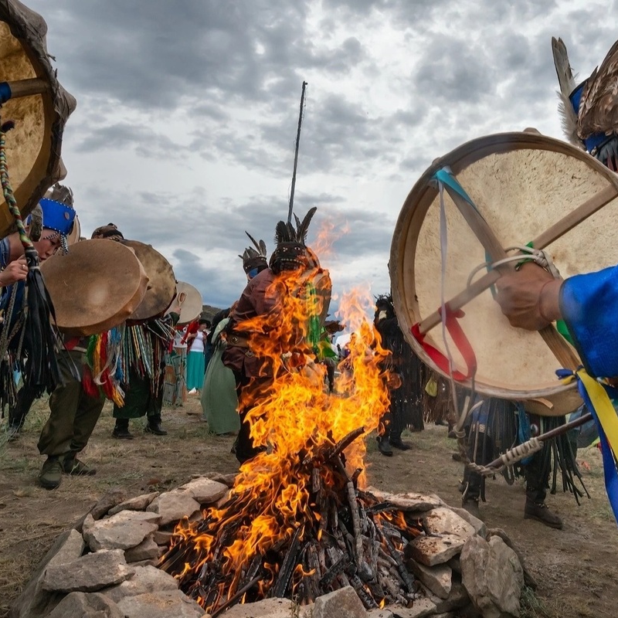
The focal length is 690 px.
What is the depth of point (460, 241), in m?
1.49
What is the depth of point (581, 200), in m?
1.43
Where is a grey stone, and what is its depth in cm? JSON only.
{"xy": [87, 572], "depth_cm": 201.1}
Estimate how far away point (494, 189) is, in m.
1.47
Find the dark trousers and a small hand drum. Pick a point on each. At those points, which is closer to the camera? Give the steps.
Dark trousers: at (70, 414), depth ≈ 398.1 cm
Small hand drum: at (483, 236), depth ≈ 143.6 cm
Depths: 143.6 < 398.1
Closer: small hand drum
